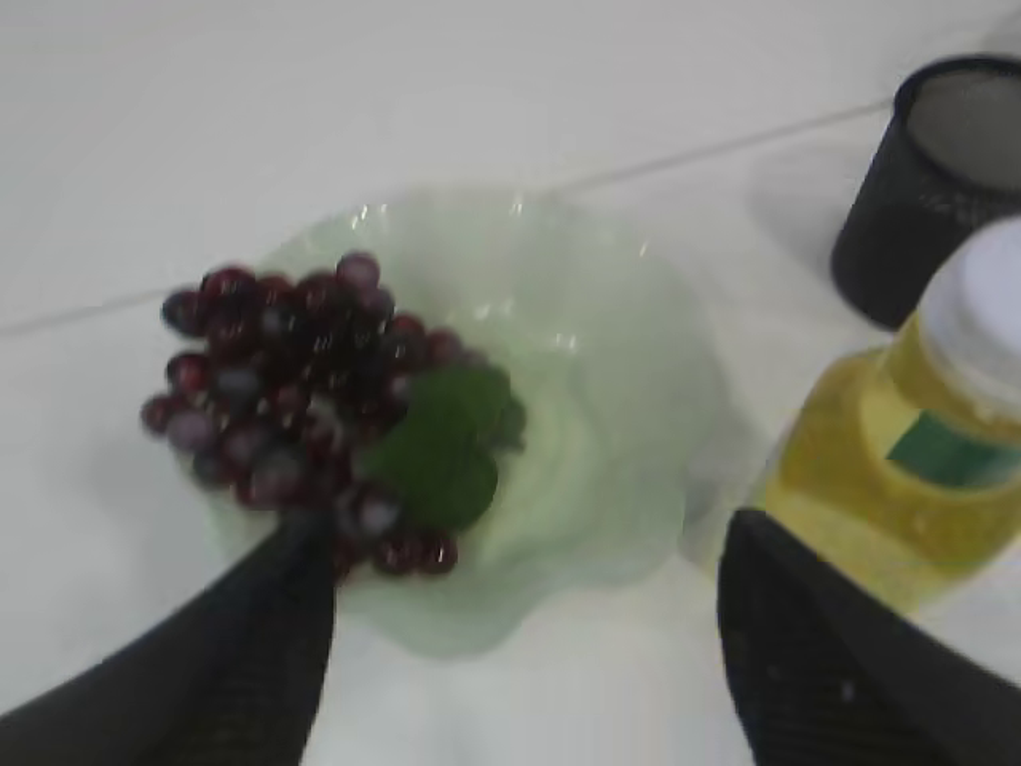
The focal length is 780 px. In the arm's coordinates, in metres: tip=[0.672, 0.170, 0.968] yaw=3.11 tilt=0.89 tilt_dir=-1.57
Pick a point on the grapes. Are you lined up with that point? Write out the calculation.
Grapes: pixel (279, 398)
Spot straight below the gripper: (539, 712)
Offset right in the image ≈ -0.097 m
Offset up in the image ≈ 0.103 m
Image right, in the arm's axes = (cos(yaw), sin(yaw)) = (cos(3.11), sin(3.11)) = (-1.000, 0.032)
Image up, in the arm's axes = (-sin(yaw), cos(yaw)) = (-0.032, -1.000)
Move = offset right × image right + offset up × image up = -0.097 × (-1.000, 0.032) + 0.103 × (-0.032, -1.000) = (0.094, -0.106) m
Target = tip + move = (0.672, 0.170) + (0.094, -0.106) = (0.766, 0.064) m
Distance to move = √(0.094² + (-0.106)²) = 0.142 m
Lined up (within 0.02 m)? 0.142 ≥ 0.02, so no
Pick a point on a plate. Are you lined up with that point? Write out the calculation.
Plate: pixel (589, 367)
Spot straight below the gripper: (539, 712)
Offset right in the image ≈ 0.025 m
Offset up in the image ≈ 0.146 m
Image right, in the arm's axes = (cos(yaw), sin(yaw)) = (cos(3.11), sin(3.11)) = (-1.000, 0.032)
Image up, in the arm's axes = (-sin(yaw), cos(yaw)) = (-0.032, -1.000)
Move = offset right × image right + offset up × image up = 0.025 × (-1.000, 0.032) + 0.146 × (-0.032, -1.000) = (-0.030, -0.145) m
Target = tip + move = (0.672, 0.170) + (-0.030, -0.145) = (0.642, 0.025) m
Distance to move = √((-0.030)² + (-0.145)²) = 0.148 m
Lined up (within 0.02 m)? 0.148 ≥ 0.02, so no
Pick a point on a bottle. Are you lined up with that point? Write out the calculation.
Bottle: pixel (918, 479)
Spot straight below the gripper: (539, 712)
Offset right in the image ≈ 0.094 m
Offset up in the image ≈ 0.039 m
Image right, in the arm's axes = (cos(yaw), sin(yaw)) = (cos(3.11), sin(3.11)) = (-1.000, 0.032)
Image up, in the arm's axes = (-sin(yaw), cos(yaw)) = (-0.032, -1.000)
Move = offset right × image right + offset up × image up = 0.094 × (-1.000, 0.032) + 0.039 × (-0.032, -1.000) = (-0.095, -0.036) m
Target = tip + move = (0.672, 0.170) + (-0.095, -0.036) = (0.577, 0.134) m
Distance to move = √((-0.095)² + (-0.036)²) = 0.102 m
Lined up (within 0.02 m)? 0.102 ≥ 0.02, so no
